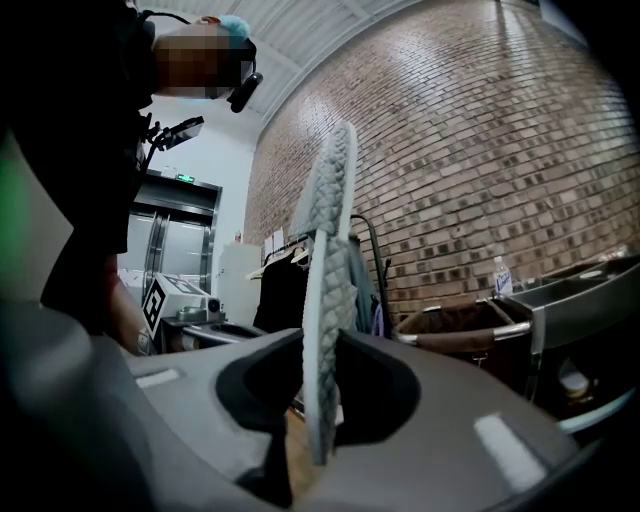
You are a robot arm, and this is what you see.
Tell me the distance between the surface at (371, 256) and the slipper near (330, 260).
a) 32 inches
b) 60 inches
a
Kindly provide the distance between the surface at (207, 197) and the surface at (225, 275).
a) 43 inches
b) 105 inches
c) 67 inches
c
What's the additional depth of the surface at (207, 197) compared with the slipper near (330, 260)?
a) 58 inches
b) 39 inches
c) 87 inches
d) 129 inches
c
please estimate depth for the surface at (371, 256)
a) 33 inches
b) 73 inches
a
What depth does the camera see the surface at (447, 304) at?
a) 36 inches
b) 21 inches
b
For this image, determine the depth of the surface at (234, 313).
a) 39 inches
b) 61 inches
b
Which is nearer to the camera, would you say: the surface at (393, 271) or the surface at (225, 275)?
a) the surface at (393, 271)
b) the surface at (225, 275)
a
